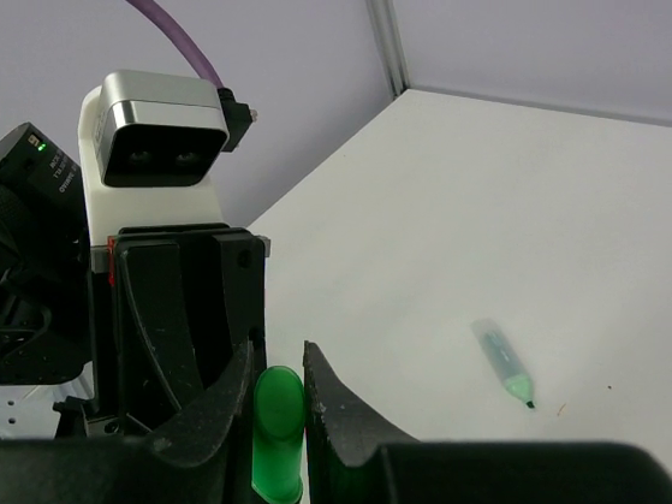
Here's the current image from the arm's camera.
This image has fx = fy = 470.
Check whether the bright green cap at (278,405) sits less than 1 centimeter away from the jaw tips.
No.
